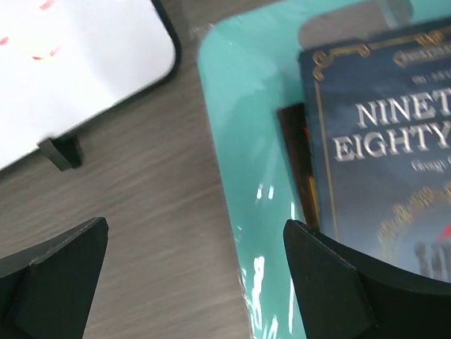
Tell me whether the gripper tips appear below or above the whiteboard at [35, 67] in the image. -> Below
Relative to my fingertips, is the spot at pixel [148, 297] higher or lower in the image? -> Lower
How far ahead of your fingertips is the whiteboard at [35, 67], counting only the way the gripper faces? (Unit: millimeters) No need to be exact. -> 135 mm
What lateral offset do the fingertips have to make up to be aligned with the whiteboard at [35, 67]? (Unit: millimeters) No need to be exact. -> Left: 121 mm
